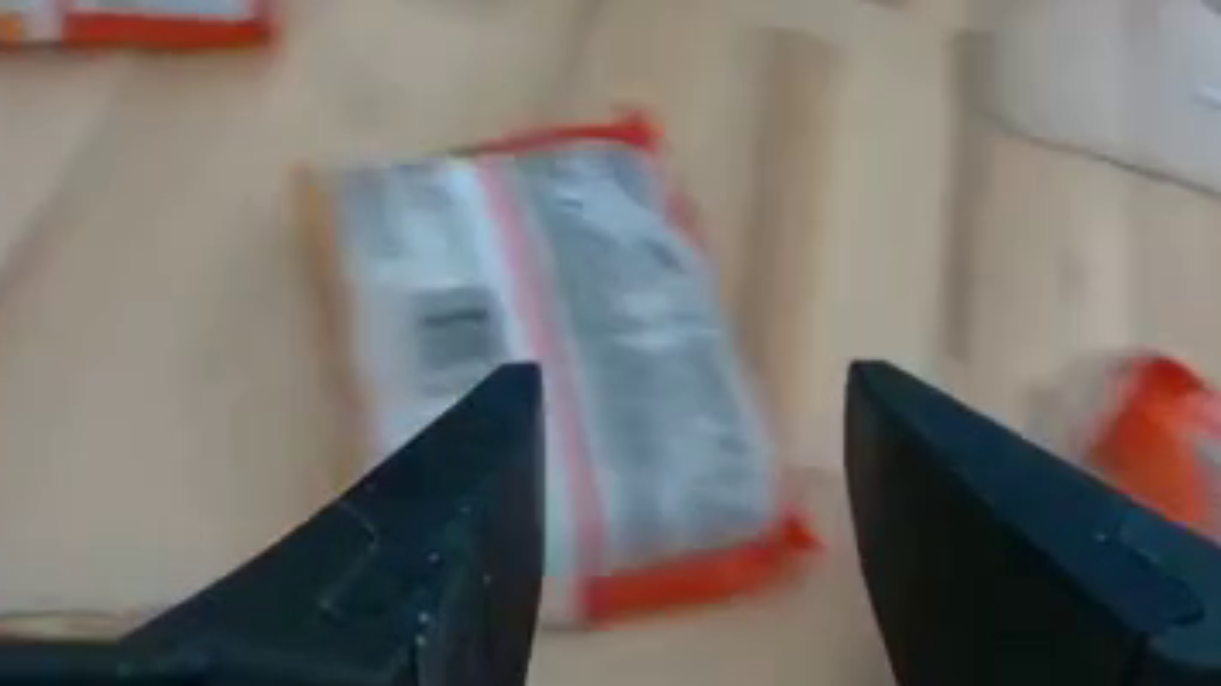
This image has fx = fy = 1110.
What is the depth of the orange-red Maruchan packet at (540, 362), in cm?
30.1
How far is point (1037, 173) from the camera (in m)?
0.405
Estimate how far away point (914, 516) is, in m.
0.087
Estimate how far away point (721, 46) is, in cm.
41.3
